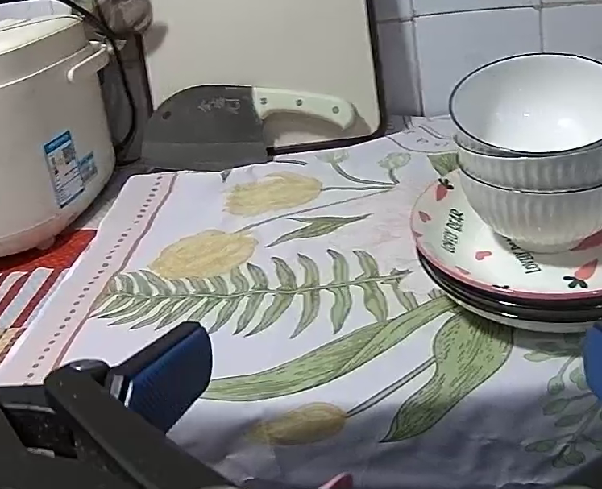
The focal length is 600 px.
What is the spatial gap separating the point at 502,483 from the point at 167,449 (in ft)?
1.04

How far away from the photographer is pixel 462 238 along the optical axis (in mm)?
411

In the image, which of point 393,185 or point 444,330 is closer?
point 444,330

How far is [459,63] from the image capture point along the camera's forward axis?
2.180ft

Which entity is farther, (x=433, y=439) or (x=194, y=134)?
(x=194, y=134)

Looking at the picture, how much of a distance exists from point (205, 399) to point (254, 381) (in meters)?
0.03

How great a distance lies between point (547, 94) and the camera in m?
0.38

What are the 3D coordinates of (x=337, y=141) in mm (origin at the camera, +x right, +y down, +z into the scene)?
(40, -115, 668)

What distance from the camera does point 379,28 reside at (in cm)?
65.8

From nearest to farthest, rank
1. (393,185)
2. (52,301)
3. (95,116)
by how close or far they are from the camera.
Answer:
(52,301), (393,185), (95,116)

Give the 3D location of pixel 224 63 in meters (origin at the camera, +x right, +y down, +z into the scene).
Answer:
(-0.089, -0.201, 0.654)

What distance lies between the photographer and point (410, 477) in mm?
340

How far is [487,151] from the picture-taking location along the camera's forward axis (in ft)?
1.09

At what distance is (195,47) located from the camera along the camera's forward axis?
2.143 feet

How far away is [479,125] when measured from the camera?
1.233 ft

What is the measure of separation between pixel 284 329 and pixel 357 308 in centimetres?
5.1

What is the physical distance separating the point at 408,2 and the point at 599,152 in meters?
0.41

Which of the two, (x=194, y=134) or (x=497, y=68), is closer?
(x=497, y=68)

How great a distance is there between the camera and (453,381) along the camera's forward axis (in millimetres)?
326

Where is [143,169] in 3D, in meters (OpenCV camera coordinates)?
(-0.192, -0.088, 0.713)

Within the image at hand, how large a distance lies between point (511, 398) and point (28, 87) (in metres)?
0.48

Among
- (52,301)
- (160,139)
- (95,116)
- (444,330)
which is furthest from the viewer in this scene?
(160,139)

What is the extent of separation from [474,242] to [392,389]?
0.427ft
